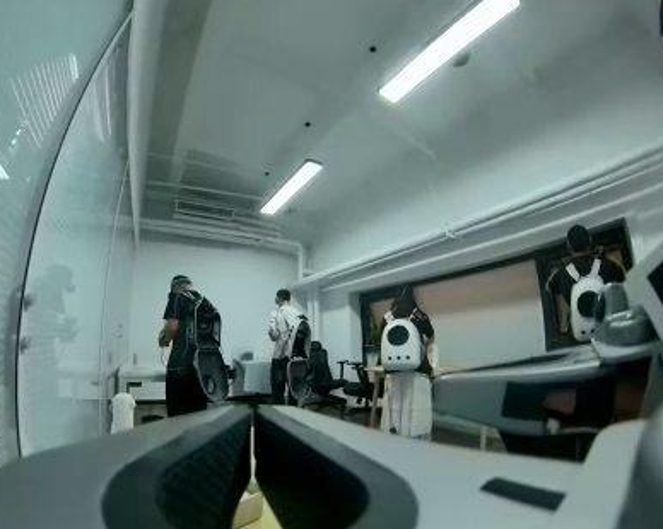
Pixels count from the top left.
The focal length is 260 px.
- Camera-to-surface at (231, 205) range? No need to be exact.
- roughly 3.8 m
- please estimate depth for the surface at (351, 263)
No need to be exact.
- roughly 3.5 m
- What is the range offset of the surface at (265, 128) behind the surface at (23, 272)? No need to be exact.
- roughly 2.4 m
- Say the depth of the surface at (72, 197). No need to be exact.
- roughly 0.6 m
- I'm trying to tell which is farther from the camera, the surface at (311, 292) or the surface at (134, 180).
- the surface at (311, 292)
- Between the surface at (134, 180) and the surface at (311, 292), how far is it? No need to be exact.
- roughly 3.5 m
